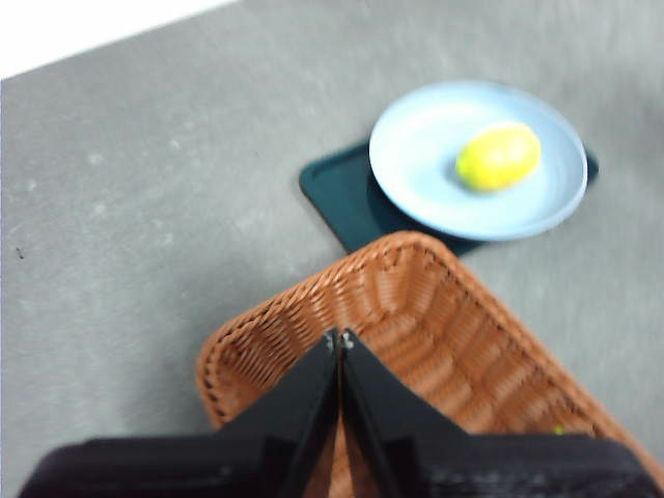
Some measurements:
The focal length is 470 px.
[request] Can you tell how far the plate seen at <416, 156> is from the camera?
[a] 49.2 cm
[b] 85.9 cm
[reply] a
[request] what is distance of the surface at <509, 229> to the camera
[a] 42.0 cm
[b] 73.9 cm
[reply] a
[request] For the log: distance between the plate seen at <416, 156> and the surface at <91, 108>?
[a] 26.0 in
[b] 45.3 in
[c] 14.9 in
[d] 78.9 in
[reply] c
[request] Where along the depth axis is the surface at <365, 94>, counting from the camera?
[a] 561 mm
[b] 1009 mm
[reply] a
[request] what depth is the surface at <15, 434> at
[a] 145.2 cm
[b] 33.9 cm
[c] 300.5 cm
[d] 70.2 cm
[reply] b
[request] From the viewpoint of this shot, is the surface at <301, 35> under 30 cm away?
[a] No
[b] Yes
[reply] a
